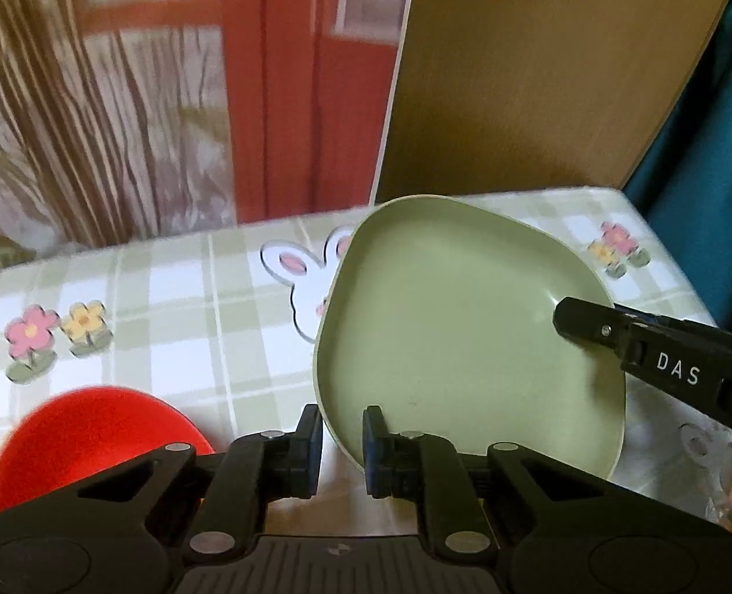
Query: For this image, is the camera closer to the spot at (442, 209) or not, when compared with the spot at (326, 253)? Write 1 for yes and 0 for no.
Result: 1
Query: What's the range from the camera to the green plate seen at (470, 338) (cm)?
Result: 18.3
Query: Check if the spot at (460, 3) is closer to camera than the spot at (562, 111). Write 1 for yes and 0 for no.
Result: 1
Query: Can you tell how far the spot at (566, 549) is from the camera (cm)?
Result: 5.4
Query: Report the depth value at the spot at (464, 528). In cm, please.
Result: 6.3
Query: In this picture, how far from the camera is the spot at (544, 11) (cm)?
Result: 23.8
